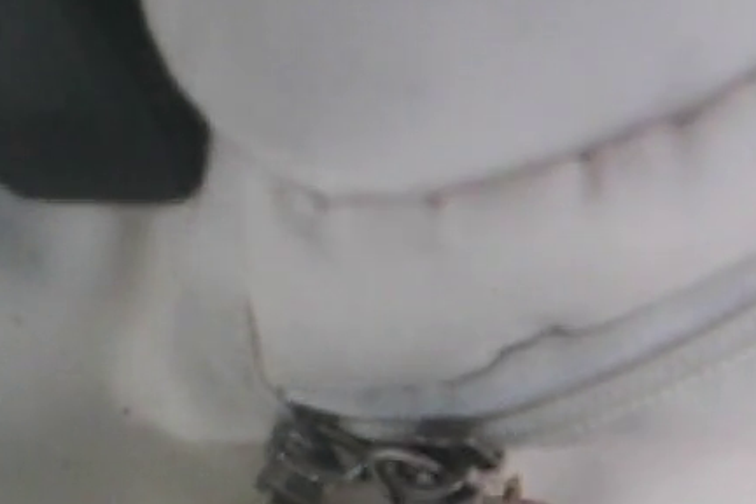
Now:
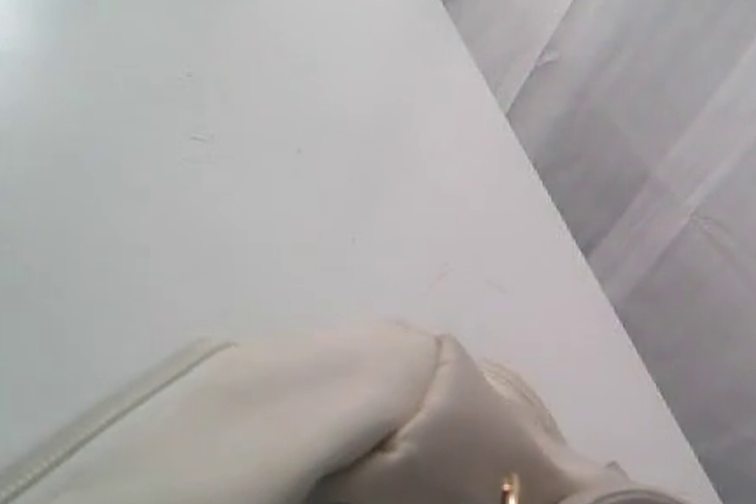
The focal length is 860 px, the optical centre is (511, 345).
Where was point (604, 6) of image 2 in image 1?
out of view
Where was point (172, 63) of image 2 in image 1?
out of view
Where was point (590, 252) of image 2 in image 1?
out of view
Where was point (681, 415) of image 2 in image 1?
out of view
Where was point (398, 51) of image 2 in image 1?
out of view
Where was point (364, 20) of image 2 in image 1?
out of view
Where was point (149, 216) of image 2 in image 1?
out of view
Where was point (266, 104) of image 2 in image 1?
out of view
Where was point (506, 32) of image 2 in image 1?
out of view
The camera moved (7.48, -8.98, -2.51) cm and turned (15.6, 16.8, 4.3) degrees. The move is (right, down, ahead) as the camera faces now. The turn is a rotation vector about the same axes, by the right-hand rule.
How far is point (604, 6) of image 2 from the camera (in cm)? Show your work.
Same point in image 1: out of view, so can't triangulate
Estimated depth ~ 84.2 cm
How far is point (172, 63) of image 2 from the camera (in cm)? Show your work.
Same point in image 1: out of view, so can't triangulate
Estimated depth ~ 58.3 cm
